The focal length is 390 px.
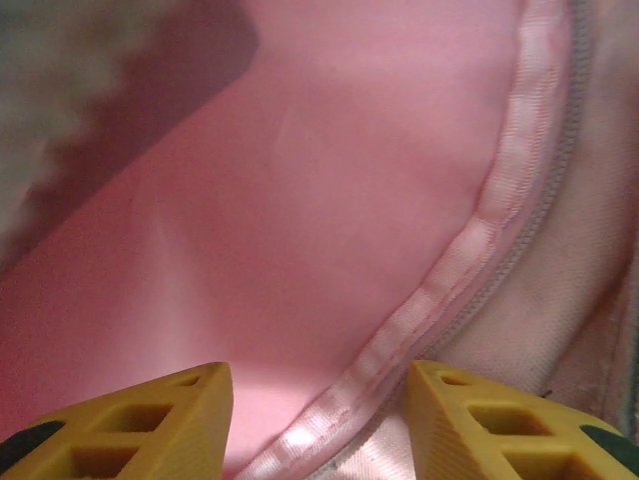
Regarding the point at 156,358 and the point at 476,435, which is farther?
the point at 156,358

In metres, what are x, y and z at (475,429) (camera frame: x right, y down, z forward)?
(0.025, 0.031, 0.063)

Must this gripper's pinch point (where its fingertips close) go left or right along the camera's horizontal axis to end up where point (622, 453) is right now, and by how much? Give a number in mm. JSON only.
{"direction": "right", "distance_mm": 43}

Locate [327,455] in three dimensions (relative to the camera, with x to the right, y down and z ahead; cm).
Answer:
(0.3, 5.7, 10.2)

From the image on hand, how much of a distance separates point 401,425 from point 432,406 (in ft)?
0.10

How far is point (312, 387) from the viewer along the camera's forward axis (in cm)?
11.1

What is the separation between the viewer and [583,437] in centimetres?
6.0

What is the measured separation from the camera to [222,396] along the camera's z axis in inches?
3.39

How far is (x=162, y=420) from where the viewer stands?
7.2 cm

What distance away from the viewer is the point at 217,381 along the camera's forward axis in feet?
0.27

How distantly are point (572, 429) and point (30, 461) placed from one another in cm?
8.2

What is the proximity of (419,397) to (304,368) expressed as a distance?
0.04 m

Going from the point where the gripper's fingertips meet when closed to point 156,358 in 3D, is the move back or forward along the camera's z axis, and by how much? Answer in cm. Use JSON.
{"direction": "forward", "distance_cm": 2.4}

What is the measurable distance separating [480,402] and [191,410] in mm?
52

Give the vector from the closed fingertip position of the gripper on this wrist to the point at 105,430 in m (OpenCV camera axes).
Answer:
(-0.037, -0.001, -0.026)

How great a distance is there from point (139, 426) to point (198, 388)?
1.3cm

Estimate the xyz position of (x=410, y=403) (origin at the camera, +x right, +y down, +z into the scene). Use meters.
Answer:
(0.022, 0.038, 0.091)

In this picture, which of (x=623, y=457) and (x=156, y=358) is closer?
(x=623, y=457)

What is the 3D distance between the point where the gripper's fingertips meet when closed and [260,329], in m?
0.03

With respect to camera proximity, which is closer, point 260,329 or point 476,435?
point 476,435

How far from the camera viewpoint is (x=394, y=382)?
100 mm

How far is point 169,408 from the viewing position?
0.07 metres

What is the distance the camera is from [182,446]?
0.209ft

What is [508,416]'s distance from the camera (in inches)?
2.83
